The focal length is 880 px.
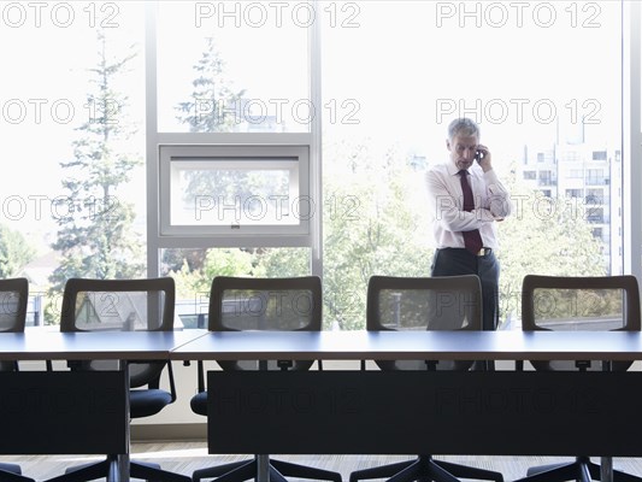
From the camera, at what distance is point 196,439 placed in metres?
5.44

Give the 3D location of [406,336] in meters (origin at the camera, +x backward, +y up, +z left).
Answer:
(-3.67, -0.40, -0.36)

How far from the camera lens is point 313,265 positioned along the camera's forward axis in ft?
18.6

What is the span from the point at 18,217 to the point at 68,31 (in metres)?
1.24

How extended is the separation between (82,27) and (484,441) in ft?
12.8

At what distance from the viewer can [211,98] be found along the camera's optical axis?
5.61 m

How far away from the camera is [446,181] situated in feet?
16.4

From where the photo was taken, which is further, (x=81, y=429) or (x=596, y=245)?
(x=596, y=245)

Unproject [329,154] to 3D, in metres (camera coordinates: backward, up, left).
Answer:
(-5.68, 0.56, -0.05)

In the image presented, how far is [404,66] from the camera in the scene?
5661 millimetres

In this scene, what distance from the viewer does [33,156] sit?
5.67 meters

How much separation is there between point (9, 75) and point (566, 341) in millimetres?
4003

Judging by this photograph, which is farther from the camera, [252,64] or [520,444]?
[252,64]

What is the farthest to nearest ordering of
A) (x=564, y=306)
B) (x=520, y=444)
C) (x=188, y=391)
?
(x=188, y=391) > (x=564, y=306) > (x=520, y=444)

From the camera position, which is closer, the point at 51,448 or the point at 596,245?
the point at 51,448

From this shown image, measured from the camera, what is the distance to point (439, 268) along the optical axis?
492cm

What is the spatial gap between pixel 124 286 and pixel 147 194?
1.40 metres

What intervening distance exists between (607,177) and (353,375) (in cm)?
315

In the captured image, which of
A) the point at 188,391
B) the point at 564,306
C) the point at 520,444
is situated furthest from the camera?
the point at 188,391

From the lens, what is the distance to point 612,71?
570 cm

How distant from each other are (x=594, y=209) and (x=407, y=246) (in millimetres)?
1233

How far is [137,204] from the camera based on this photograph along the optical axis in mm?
5666

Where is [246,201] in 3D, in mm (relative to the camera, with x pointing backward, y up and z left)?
(-5637, 251, 478)
